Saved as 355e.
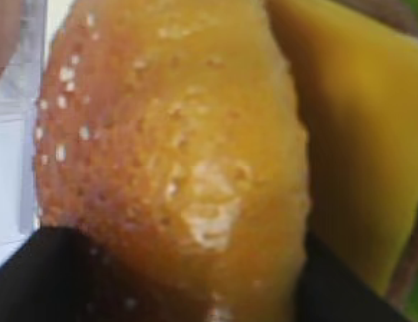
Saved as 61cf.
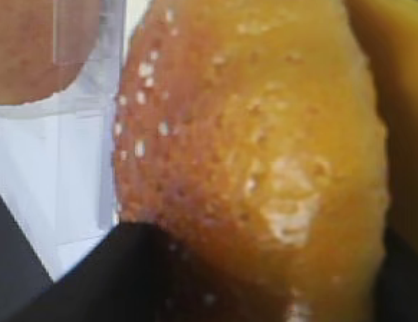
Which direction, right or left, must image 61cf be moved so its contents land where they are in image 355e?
Left
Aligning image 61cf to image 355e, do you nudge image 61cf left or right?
Left
